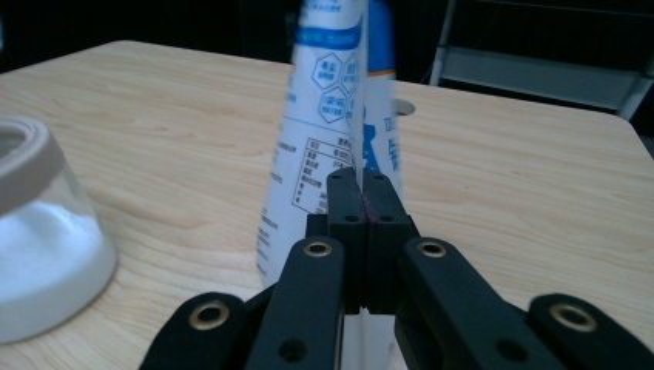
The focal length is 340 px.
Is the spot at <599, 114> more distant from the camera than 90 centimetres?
no
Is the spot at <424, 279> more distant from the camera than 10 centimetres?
no
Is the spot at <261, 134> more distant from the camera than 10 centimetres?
yes
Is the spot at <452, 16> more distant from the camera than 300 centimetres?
no
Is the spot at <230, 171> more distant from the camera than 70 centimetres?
no
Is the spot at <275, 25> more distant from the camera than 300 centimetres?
no
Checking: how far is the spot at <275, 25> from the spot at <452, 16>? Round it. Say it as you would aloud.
seventy-seven centimetres
